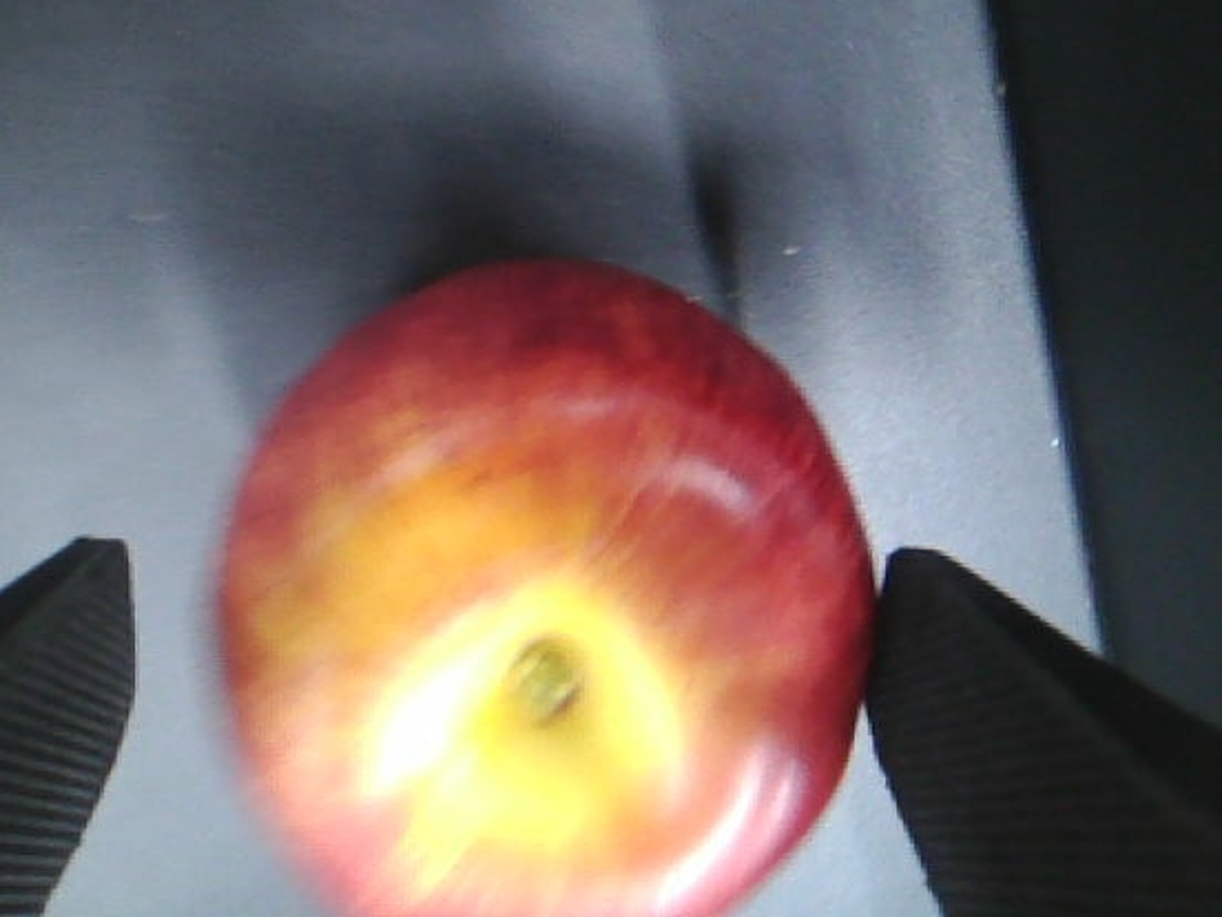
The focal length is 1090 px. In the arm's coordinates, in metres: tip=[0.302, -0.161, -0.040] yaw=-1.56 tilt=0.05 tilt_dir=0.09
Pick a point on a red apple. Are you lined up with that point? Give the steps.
Red apple: at (558, 521)
Where the gripper would land: (523, 626)
Offset right in the image ≈ 0.003 m
Offset up in the image ≈ 0.017 m
Image right, in the arm's axes = (cos(yaw), sin(yaw)) = (cos(-1.56), sin(-1.56)) = (0.011, -1.000)
Image up, in the arm's axes = (-sin(yaw), cos(yaw)) = (1.000, 0.011)
Move = offset right × image right + offset up × image up = 0.003 × (0.011, -1.000) + 0.017 × (1.000, 0.011) = (0.017, -0.003) m
New position = tip + move = (0.302, -0.161) + (0.017, -0.003) = (0.319, -0.164) m
Length of the move = √(0.017² + (-0.003)²) = 0.017 m
Lined up (within 0.02 m)? 0.017 < 0.02, so yes
